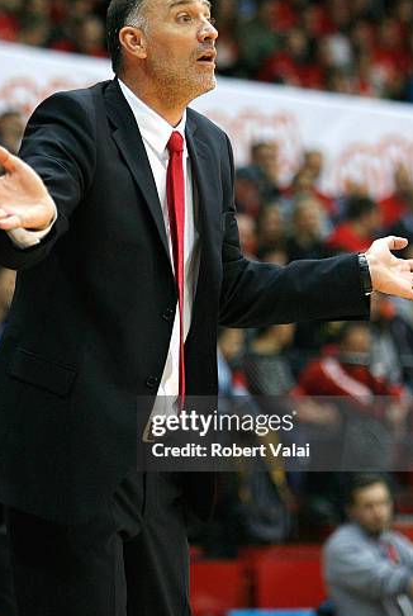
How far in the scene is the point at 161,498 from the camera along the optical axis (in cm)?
522

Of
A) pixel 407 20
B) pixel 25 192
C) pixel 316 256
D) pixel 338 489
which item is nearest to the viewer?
pixel 25 192

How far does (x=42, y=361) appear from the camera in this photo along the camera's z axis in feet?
16.3

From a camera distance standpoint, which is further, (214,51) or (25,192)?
(214,51)

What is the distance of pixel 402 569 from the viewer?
36.6 ft

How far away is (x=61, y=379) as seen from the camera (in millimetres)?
4948

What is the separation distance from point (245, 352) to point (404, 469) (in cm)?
109

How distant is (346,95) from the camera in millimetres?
22691

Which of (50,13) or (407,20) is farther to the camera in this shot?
(407,20)

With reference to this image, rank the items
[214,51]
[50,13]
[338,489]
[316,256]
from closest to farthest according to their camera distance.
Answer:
[214,51] → [338,489] → [316,256] → [50,13]

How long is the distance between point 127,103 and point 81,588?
3.58 ft

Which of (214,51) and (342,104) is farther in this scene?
(342,104)

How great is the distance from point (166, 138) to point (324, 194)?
46.6 ft

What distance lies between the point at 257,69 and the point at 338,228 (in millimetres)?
3441

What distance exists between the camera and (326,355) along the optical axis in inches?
570

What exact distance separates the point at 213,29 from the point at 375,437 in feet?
20.6

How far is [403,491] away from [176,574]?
8.68 m

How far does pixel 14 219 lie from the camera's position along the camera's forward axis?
14.2ft

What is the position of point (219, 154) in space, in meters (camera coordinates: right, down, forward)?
(0.03, -0.34, 5.70)

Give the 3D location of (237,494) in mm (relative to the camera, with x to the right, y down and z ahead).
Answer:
(151, 909, 12463)

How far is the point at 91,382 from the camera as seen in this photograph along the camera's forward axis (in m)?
4.97

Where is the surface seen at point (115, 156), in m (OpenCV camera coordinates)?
(-0.18, -0.31, 5.18)

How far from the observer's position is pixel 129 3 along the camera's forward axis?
18.1ft
